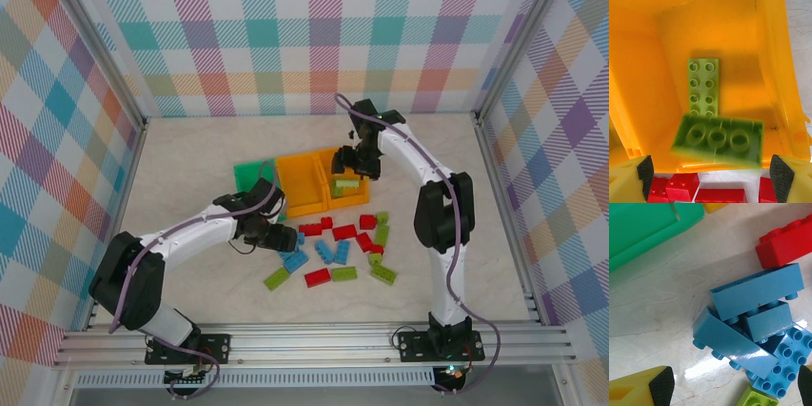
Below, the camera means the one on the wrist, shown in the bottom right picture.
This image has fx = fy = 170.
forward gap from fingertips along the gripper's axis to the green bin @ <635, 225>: 0.028 meters
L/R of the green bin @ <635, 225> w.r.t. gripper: Left
